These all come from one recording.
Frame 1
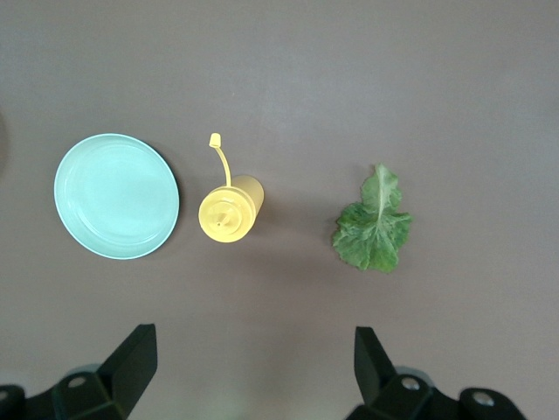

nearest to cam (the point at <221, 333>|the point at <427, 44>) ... the point at <427, 44>
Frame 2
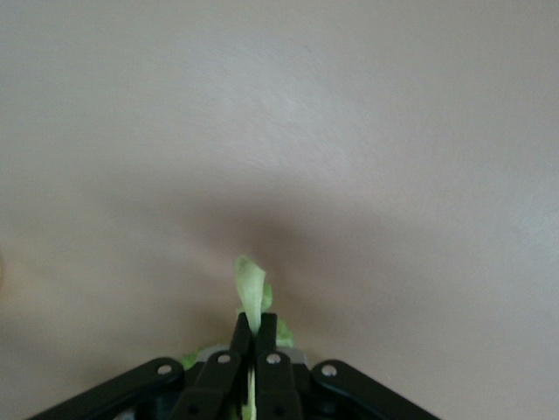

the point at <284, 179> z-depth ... 21 centimeters
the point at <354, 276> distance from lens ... 22 centimeters
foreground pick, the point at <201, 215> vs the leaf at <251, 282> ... the leaf at <251, 282>
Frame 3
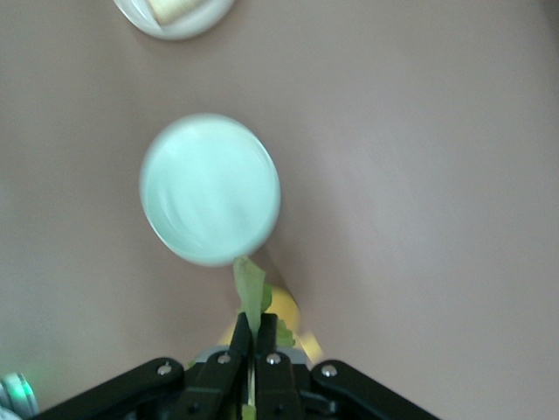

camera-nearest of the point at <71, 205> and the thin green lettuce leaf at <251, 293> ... the thin green lettuce leaf at <251, 293>
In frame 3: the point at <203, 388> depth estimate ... 10 centimeters
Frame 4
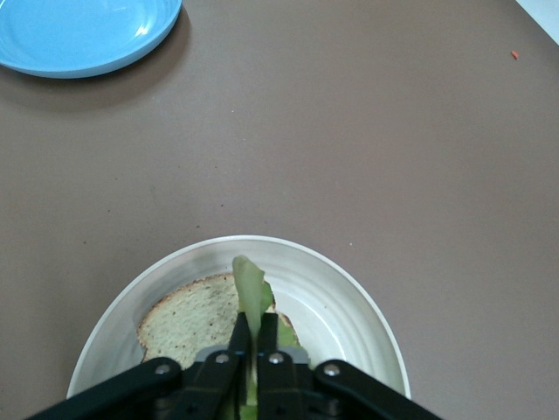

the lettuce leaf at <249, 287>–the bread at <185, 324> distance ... 7 centimeters
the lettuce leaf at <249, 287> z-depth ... 16 centimeters
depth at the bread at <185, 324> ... 20 centimeters
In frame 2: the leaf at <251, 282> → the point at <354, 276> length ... 9 centimeters
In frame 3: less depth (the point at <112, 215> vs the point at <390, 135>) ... the point at <390, 135>
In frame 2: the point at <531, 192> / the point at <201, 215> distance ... 21 centimeters
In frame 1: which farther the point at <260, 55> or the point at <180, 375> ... the point at <180, 375>
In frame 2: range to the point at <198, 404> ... 9 centimeters
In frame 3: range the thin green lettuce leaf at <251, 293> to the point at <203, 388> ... 6 centimeters
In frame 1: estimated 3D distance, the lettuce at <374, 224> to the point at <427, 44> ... 27 centimeters
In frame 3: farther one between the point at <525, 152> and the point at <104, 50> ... the point at <104, 50>
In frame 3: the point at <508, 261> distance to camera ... 43 centimeters
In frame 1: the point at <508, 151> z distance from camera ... 51 centimeters
